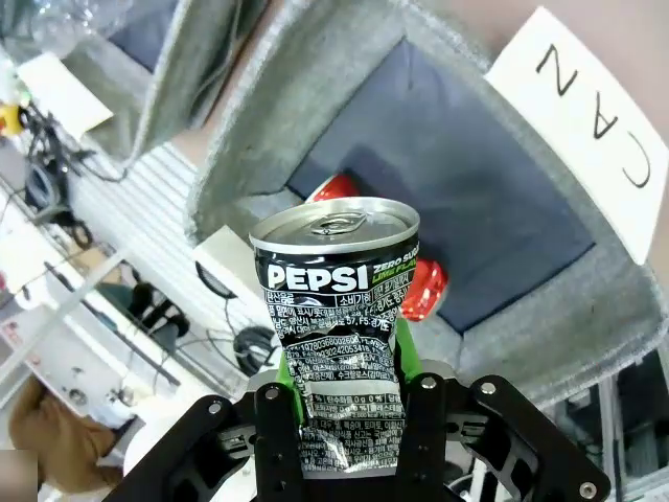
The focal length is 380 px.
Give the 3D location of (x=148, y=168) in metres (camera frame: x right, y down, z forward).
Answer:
(-0.317, -0.153, 0.588)

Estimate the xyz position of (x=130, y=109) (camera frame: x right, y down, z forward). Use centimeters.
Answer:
(-18.9, -13.8, 29.9)

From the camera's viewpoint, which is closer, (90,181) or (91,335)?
(90,181)

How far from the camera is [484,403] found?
97mm

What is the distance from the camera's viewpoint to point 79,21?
0.865 feet

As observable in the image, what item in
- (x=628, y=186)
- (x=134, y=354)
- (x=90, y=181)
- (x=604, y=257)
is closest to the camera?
(x=628, y=186)

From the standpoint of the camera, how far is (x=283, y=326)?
0.381 ft

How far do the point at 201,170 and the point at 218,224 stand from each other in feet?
0.235

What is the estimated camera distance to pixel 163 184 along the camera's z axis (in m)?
0.598

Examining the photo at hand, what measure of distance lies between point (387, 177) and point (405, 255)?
0.626 ft

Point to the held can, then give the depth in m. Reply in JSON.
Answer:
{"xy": [350, 314], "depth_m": 0.112}

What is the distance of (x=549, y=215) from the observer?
0.841ft

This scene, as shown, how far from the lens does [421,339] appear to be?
1.134 feet

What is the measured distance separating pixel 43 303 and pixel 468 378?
1.112 meters

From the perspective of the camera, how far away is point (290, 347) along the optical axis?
0.117 metres

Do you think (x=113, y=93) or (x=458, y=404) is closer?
(x=458, y=404)

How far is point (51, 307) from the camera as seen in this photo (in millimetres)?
856

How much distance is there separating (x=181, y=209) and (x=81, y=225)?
384 millimetres
